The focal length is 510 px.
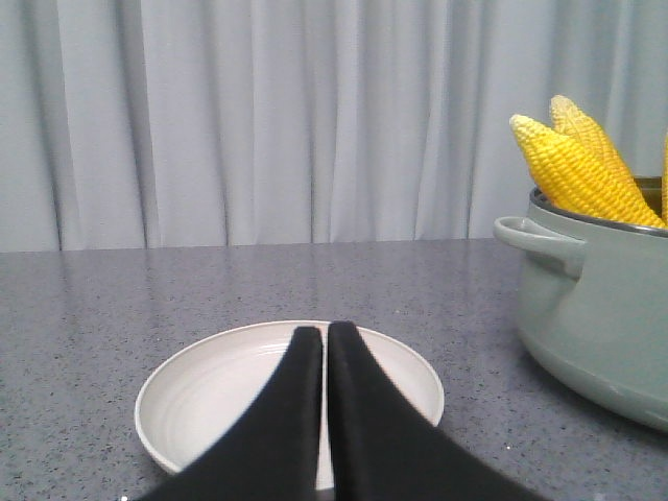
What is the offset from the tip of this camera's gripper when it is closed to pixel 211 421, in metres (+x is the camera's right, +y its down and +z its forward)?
(-0.075, 0.098, 0.222)

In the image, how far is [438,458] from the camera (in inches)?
2.65

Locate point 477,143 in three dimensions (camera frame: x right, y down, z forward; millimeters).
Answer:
(231, -128, 788)

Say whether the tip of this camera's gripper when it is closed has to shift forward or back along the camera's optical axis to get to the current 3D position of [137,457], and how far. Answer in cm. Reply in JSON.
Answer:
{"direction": "forward", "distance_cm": 20.3}

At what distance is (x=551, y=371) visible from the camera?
371 mm

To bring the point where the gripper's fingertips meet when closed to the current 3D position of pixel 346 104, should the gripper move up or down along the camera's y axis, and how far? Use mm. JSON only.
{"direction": "up", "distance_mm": 206}

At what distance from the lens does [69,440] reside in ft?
1.120

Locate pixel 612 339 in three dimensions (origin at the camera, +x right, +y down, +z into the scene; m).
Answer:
(0.176, 0.069, 0.321)

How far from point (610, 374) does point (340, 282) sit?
34.0cm

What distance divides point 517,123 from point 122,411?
353mm

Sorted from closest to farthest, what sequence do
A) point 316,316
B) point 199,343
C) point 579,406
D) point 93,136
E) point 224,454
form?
point 224,454 → point 579,406 → point 199,343 → point 316,316 → point 93,136

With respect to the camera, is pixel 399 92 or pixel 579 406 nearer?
pixel 579 406

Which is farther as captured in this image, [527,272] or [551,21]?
[551,21]

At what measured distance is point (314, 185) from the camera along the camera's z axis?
793 millimetres

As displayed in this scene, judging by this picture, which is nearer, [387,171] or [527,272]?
[527,272]

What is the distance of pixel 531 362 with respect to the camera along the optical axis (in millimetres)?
427

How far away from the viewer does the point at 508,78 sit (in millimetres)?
756

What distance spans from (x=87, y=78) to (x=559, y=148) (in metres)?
0.620

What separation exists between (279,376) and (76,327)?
0.489 meters

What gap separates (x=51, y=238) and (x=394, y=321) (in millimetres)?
551

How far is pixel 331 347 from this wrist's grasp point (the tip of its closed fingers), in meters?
0.018

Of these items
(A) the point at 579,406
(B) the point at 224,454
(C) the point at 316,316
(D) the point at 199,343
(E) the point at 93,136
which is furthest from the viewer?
(E) the point at 93,136

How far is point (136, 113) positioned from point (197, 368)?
0.484 metres

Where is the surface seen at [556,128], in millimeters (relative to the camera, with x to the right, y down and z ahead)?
(205, -87, 460)

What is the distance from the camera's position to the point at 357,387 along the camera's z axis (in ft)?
0.288

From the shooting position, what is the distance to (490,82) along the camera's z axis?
2.503ft

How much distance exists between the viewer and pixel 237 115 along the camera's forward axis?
755mm
